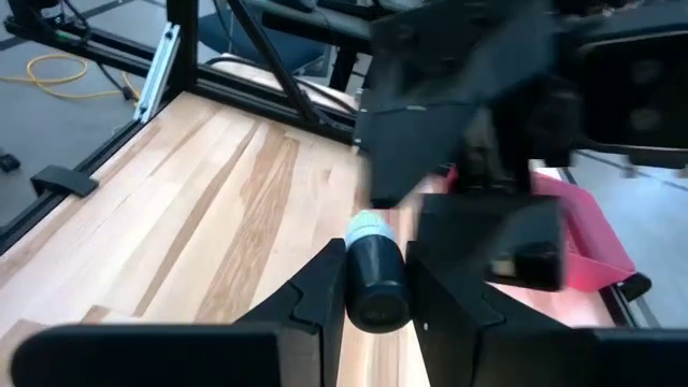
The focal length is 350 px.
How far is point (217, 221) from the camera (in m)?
0.423
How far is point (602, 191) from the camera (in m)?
2.800
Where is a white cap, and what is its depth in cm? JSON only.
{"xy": [367, 225], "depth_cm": 11.0}
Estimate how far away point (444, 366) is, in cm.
7.5
